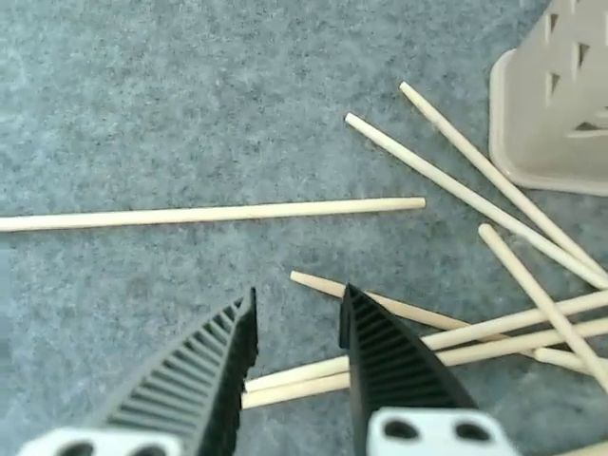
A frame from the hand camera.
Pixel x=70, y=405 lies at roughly 0.17 m from the camera.
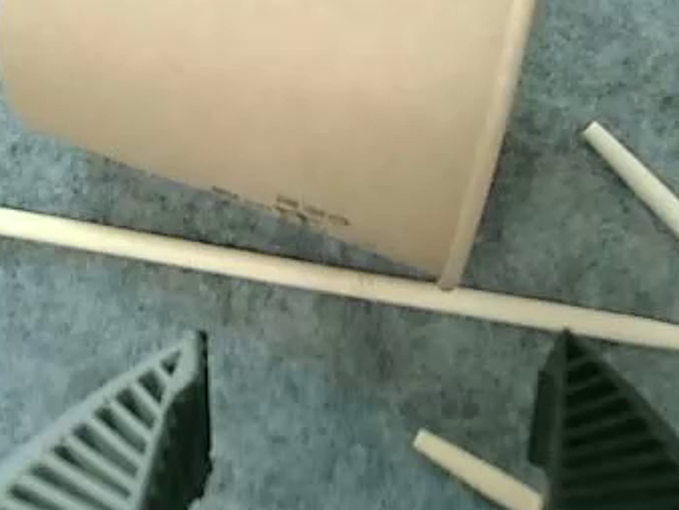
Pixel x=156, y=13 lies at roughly 0.14 m from the camera.
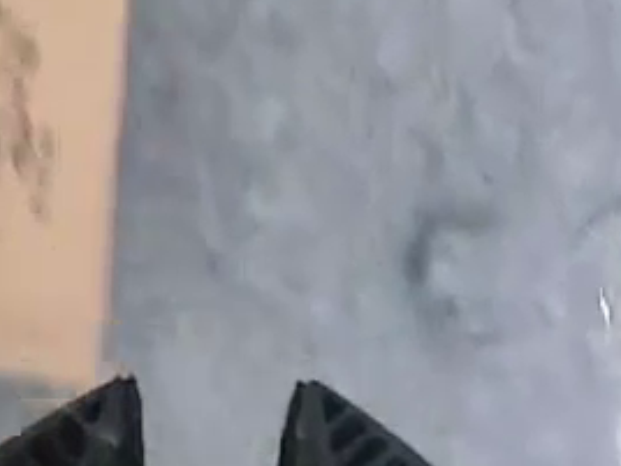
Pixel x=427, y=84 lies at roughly 0.30 m from the camera.
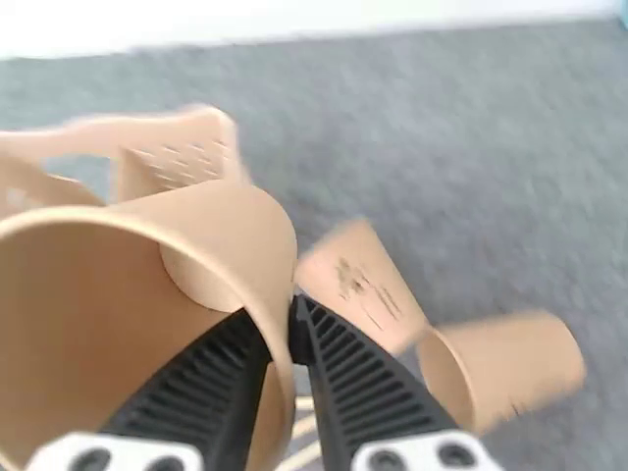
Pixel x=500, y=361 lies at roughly 0.27 m from the camera.
